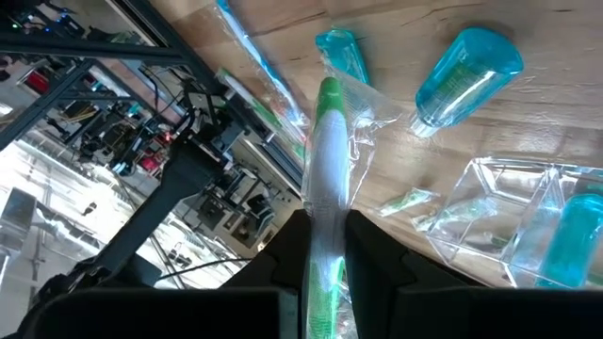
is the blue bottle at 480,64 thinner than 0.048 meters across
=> yes
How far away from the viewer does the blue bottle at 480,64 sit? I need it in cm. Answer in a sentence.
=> The blue bottle at 480,64 appears at a camera distance of 15.4 centimeters.
